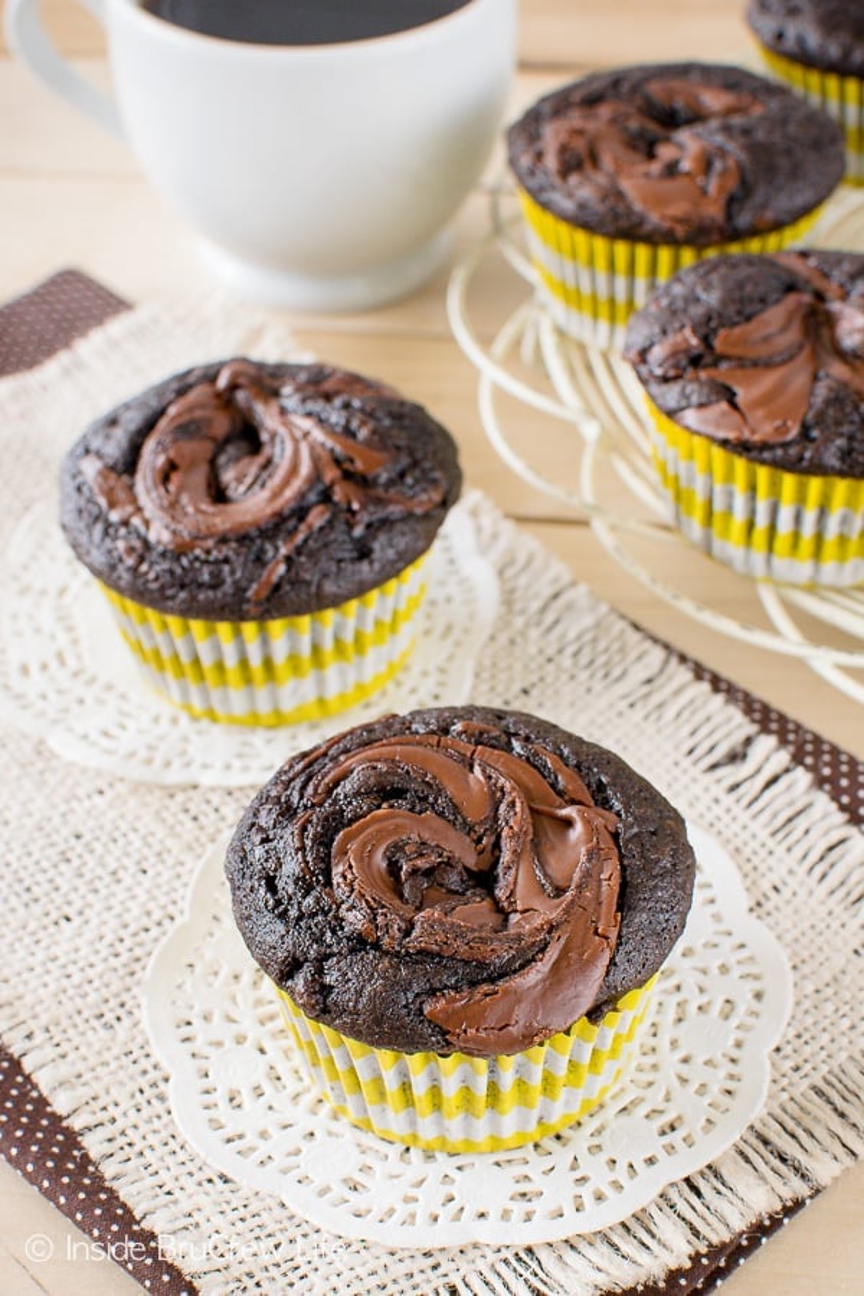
Report the point-to-point distance between the white paper doily at (473, 1190) and the chocolate muffin at (460, 910). Use a full sentence.

The actual distance between the white paper doily at (473, 1190) and the chocolate muffin at (460, 910) is close to 4.8 cm.

In this picture, how far from the camera is the paper cupcake wrapper at (471, 1082)? Use a full sentence.

The paper cupcake wrapper at (471, 1082) sits 37.1 cm from the camera.

Distance of the paper cupcake wrapper at (471, 1082) relative to pixel (562, 1109)? Use a full sentence.

A string stretched from pixel (562, 1109) to the paper cupcake wrapper at (471, 1082) would measure 2.0 cm.

pixel (772, 693) or the white paper doily at (473, 1190) nearer to camera
Use a full sentence.

Comparing how far pixel (772, 693) and the white paper doily at (473, 1190) are from the camera, the nearer is the white paper doily at (473, 1190).

What's the as-the-crow-flies distance from pixel (77, 843) to pixel (743, 966)? Tell me briefly.

The distance of pixel (77, 843) from pixel (743, 966) is about 12.7 cm.

Please tell me the depth of the chocolate muffin at (460, 910) as seen from the camera. Use a full sentence.

The chocolate muffin at (460, 910) appears at a camera distance of 36.9 cm.

